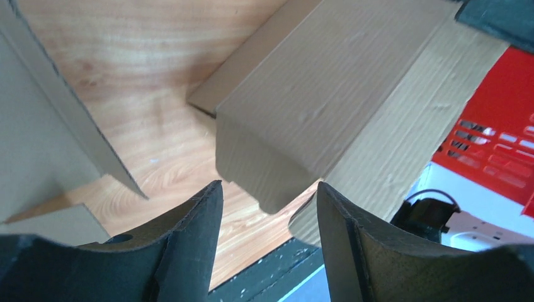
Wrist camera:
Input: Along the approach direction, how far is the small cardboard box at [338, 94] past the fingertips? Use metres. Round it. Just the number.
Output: 0.07
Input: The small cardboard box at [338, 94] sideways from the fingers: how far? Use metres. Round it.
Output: right by 0.05
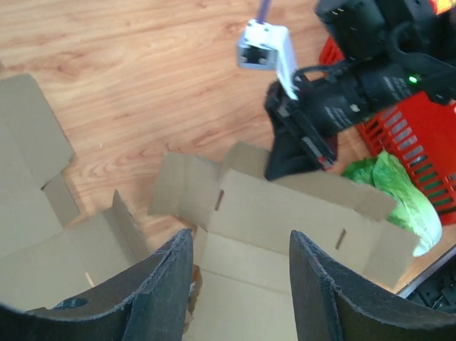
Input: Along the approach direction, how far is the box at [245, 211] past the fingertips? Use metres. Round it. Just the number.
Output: 0.19
